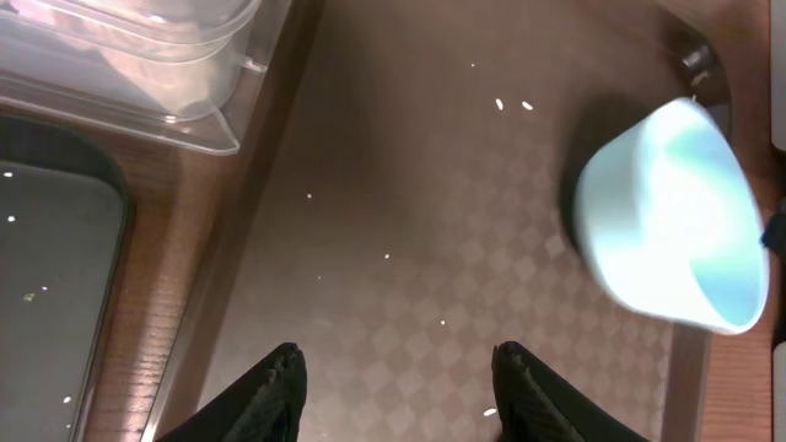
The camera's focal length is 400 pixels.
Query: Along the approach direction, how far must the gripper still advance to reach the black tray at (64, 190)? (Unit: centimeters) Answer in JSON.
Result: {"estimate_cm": 7.1}
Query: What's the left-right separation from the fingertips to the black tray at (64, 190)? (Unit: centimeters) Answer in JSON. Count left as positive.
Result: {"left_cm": 12.7}
